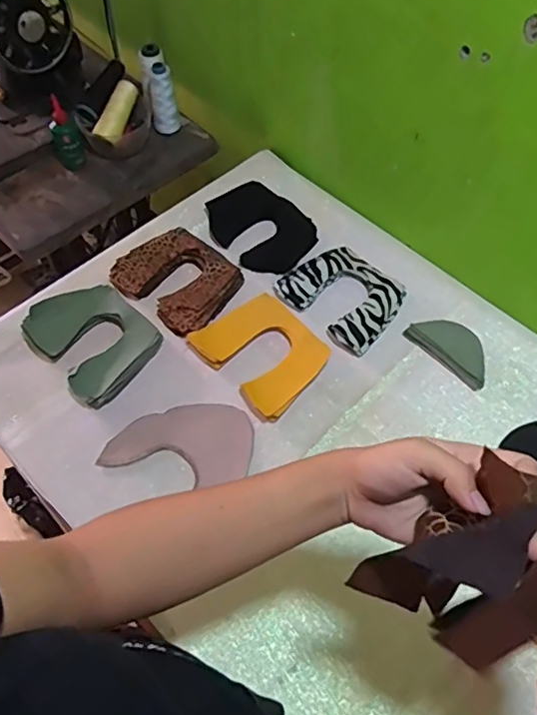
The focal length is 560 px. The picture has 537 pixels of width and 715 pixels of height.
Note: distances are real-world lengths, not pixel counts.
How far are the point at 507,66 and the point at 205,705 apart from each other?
2.152ft

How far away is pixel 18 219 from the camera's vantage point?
0.883 m

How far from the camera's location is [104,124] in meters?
0.915

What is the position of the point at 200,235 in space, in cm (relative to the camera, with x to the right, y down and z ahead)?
(-10.6, -18.9, 86.5)

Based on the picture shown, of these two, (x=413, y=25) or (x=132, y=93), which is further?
(x=132, y=93)

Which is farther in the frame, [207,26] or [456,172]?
[207,26]

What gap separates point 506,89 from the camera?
1.961ft

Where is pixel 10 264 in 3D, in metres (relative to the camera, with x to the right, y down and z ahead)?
(-0.783, -0.283, 1.688)

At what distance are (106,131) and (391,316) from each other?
0.563 metres

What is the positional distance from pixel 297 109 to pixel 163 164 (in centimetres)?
24.5

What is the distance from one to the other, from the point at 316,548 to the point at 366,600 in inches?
2.77

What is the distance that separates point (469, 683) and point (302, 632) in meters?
0.163

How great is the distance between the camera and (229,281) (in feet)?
2.565

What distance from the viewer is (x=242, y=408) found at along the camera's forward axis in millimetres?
701

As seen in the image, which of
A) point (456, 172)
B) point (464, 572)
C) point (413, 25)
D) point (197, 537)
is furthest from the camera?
point (456, 172)

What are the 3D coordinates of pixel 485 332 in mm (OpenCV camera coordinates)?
(297, -35, 771)

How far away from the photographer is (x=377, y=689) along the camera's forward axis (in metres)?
0.543

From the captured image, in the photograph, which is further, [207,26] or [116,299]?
[207,26]

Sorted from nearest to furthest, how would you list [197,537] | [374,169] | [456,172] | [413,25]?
[197,537] → [413,25] → [456,172] → [374,169]

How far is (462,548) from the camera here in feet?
0.986

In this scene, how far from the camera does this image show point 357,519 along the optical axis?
36.7 centimetres

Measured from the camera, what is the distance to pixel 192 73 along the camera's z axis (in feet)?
3.129

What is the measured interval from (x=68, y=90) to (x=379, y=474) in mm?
929
